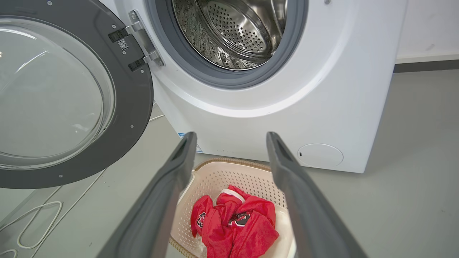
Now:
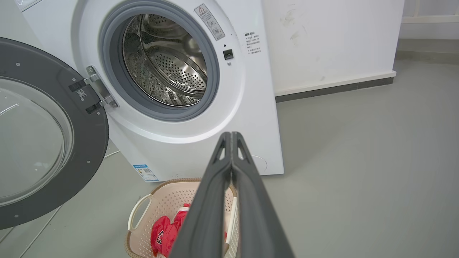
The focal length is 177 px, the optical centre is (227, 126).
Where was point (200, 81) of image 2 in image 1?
[259, 40]
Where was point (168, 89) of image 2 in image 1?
[219, 50]
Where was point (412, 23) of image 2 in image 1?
out of view
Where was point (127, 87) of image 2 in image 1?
[175, 41]
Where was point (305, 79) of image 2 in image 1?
[403, 46]
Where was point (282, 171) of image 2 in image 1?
[361, 169]
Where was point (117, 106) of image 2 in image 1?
[162, 64]
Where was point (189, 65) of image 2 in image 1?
[248, 19]
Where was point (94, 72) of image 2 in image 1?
[137, 19]
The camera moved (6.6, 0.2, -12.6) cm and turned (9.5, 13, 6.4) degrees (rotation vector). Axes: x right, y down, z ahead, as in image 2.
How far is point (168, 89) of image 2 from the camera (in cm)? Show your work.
Same point in image 1: (219, 50)
Lens distortion: small
Without the rotation = (219, 50) rotated by (-9.5, -13, -6.4) degrees = (172, 84)
Parallax in y = 84 - 89 = -5 px, too small to triangulate
Depth by eye ~ 88.7 cm
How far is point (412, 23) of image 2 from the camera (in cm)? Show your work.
Same point in image 1: out of view, so can't triangulate
Depth by eye ~ 107.8 cm
